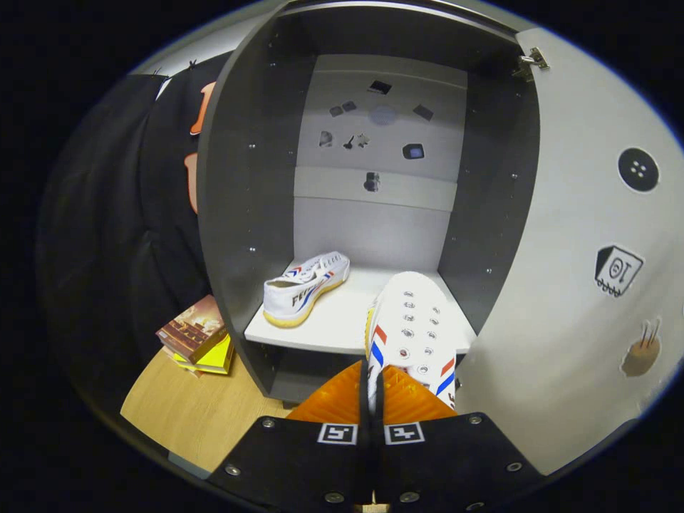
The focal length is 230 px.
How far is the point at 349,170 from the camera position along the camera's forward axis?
45.0cm

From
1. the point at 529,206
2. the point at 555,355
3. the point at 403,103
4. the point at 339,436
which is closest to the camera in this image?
the point at 339,436

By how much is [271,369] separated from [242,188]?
1.149 ft

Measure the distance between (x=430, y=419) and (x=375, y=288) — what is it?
0.36 m

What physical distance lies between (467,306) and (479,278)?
0.07 meters

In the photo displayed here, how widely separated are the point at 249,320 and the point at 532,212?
0.39m

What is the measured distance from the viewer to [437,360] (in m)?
0.13

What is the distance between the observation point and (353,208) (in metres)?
0.48

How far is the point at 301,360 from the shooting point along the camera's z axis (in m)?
0.44

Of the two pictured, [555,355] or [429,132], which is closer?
[555,355]

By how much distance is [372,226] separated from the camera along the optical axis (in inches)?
19.48

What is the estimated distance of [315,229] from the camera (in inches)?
20.15

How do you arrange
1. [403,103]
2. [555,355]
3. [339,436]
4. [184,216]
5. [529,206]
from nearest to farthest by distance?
[339,436]
[555,355]
[529,206]
[403,103]
[184,216]

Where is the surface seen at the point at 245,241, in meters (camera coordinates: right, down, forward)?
(-0.129, -0.024, 0.293)

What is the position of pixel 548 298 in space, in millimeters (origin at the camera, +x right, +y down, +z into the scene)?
(186, 42, 148)

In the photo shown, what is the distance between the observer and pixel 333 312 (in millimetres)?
346

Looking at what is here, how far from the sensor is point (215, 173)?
202 millimetres

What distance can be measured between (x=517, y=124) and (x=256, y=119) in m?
0.35

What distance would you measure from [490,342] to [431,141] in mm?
443

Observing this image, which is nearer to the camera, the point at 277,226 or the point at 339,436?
the point at 339,436

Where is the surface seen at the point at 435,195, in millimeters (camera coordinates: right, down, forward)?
(194, -150, 450)

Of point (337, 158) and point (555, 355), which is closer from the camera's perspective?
point (555, 355)

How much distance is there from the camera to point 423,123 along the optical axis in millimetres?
396
